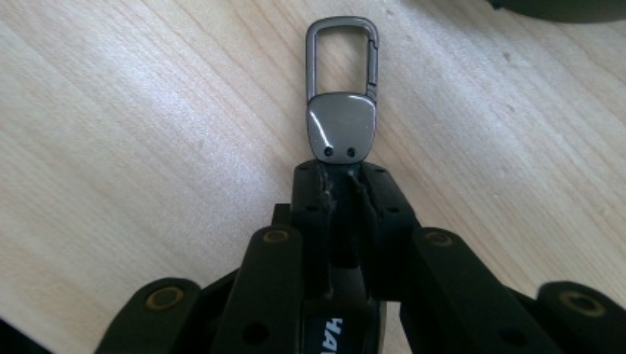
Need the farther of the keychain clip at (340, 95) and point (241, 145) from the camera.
Point (241, 145)
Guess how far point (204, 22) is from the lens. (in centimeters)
9.7 centimeters
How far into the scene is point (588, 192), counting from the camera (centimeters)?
11.3 centimeters
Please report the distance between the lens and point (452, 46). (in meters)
0.100 meters
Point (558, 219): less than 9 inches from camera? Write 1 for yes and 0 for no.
1
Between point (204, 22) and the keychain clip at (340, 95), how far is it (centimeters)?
5.1 centimeters
